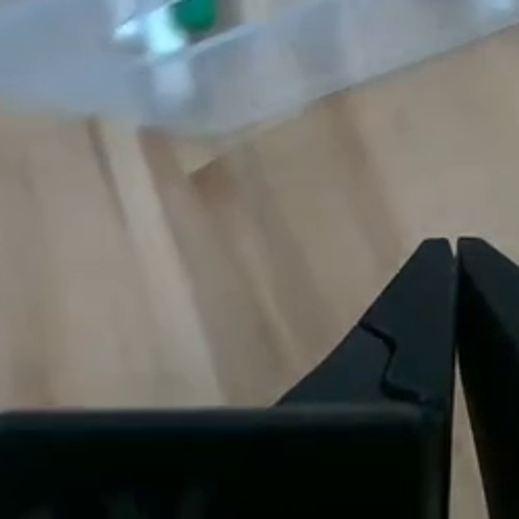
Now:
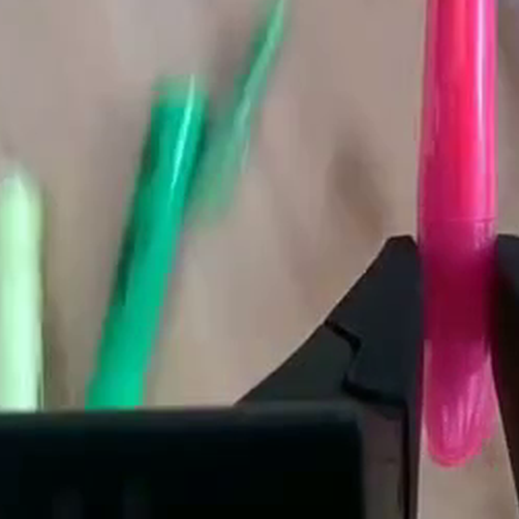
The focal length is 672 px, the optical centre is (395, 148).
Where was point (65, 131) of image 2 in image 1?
out of view
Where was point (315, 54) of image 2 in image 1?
out of view
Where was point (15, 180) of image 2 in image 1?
out of view
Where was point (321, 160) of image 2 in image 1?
out of view
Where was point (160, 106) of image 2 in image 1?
out of view
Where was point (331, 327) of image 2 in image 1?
on the gripper
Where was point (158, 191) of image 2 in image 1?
out of view
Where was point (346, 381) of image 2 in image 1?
on the gripper
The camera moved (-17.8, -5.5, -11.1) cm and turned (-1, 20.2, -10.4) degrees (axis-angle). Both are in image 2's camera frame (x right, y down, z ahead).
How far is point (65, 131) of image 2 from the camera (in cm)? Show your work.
Match in image 1: out of view, so can't triangulate
Estimated depth: about 23.4 cm
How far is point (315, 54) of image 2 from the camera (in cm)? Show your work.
Match in image 1: out of view, so can't triangulate
Estimated depth: about 25.1 cm
